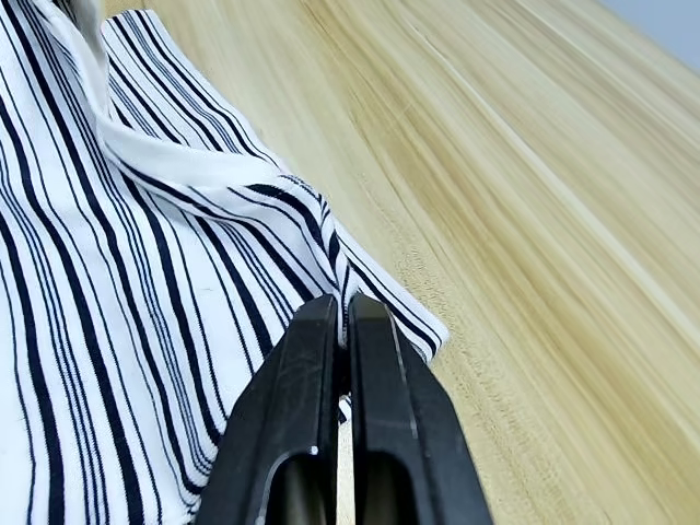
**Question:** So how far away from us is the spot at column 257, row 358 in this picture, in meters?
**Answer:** Around 0.133 m

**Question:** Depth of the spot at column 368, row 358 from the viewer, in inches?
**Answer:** Around 2.6 in

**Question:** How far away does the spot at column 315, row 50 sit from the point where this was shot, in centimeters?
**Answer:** Around 30.1 cm

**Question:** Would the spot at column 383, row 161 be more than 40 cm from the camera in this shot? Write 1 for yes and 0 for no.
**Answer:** 0

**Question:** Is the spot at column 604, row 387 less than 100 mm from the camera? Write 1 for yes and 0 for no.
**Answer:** 0

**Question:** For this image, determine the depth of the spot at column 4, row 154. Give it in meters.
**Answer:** Around 0.157 m

